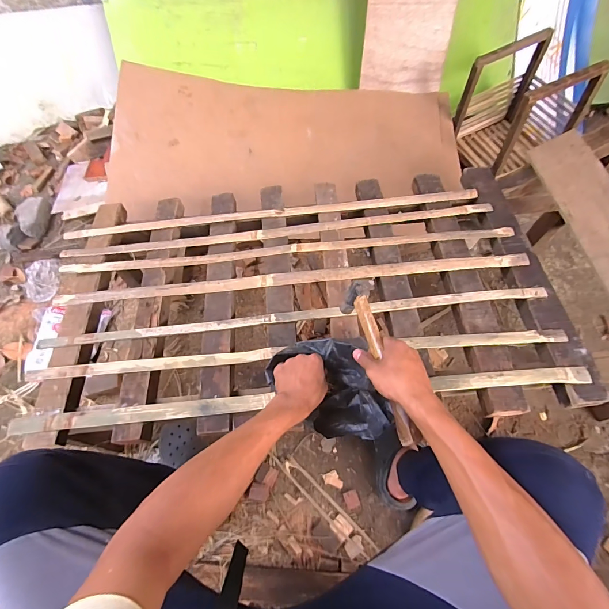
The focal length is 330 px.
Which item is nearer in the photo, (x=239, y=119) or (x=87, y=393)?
(x=87, y=393)

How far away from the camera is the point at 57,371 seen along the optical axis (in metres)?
0.66

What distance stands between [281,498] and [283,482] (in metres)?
0.04

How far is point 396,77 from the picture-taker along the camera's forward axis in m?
1.31

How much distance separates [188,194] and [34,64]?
3.722 ft

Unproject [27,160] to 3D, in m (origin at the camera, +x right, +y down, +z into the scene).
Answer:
(-1.325, -0.685, 1.556)

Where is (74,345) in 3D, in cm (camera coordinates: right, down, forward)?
(-49.7, 8.9, 69.3)

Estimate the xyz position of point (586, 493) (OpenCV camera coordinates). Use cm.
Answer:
(29.5, 19.8, 34.9)

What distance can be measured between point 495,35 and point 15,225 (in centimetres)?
197.0

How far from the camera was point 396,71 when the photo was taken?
4.251 ft

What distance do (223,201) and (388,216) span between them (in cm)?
43.8

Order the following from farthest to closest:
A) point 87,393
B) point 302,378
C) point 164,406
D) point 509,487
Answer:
point 87,393
point 164,406
point 302,378
point 509,487

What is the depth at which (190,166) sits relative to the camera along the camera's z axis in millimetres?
1217

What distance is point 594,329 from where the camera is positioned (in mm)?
1023

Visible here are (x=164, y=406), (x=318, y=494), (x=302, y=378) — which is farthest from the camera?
(x=318, y=494)

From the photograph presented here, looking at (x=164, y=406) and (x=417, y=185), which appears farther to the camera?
(x=417, y=185)

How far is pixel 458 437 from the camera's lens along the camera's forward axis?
1.196 ft

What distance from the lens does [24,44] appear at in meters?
1.47

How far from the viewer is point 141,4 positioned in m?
1.26

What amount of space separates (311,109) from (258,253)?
833 mm

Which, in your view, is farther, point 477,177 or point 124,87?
point 124,87

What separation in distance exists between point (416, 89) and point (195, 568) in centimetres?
169.1

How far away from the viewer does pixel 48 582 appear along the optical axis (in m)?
0.34
